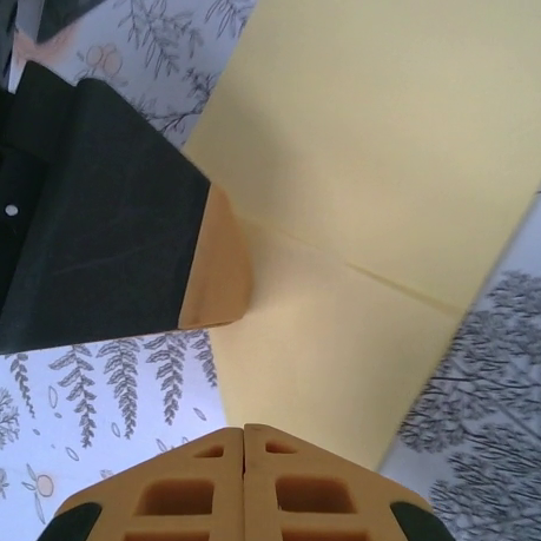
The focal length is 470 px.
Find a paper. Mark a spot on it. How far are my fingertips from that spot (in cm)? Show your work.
Where the fingertips would meet: pixel (244, 451), depth ~ 9.4 cm
Paper: pixel (388, 134), depth ~ 12.6 cm
Ahead = object depth - fingertip depth = 12.6 - 9.4 = 3.2 cm
Right of the fingertips ~ 4.0 cm
Down from the fingertips ~ -7.4 cm
Straight-line distance = sqrt(ahead**2 + right**2 + down**2) = sqrt(3.2**2 + 4.0**2 + (-7.4)**2) = 9.0 cm
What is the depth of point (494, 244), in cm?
11.3
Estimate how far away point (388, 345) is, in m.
0.12
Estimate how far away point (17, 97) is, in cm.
9.2
